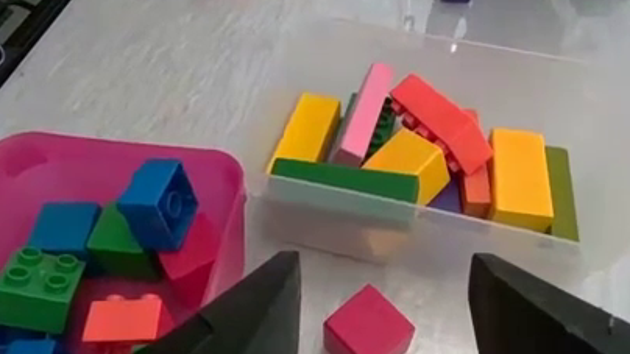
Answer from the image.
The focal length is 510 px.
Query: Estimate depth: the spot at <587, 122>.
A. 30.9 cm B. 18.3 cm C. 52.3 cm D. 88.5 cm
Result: A
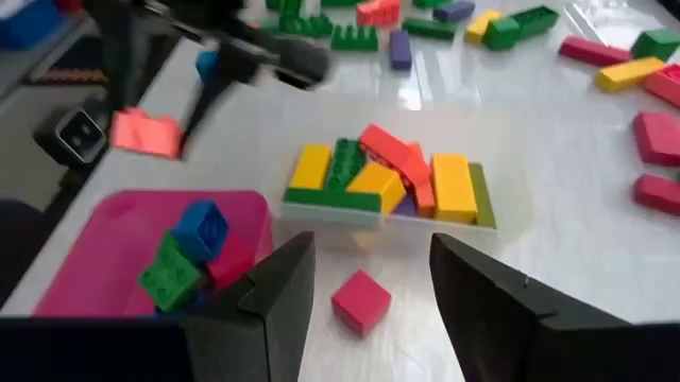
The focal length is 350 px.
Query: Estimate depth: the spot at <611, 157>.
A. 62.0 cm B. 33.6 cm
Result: B
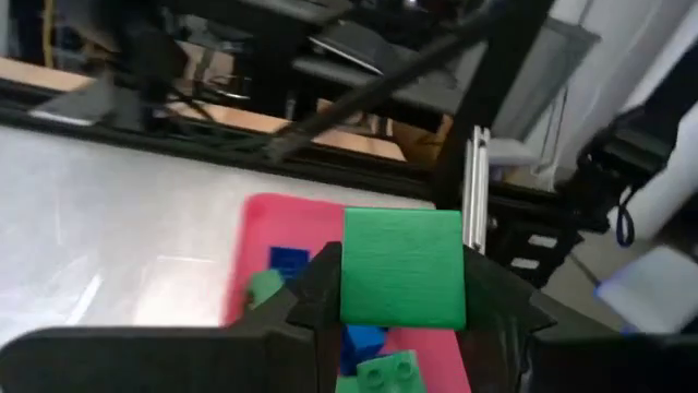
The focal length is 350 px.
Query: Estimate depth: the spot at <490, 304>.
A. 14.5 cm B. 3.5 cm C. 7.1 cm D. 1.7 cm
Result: C
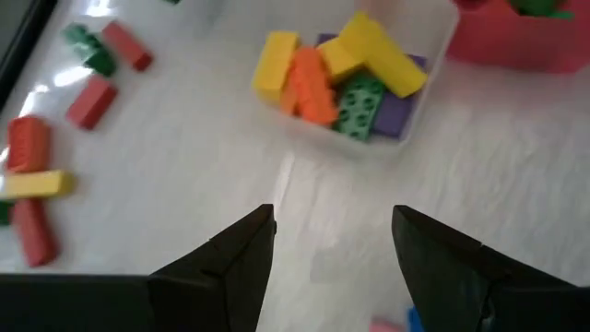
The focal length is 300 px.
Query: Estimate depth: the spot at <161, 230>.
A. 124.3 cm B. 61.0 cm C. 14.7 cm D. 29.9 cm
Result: D
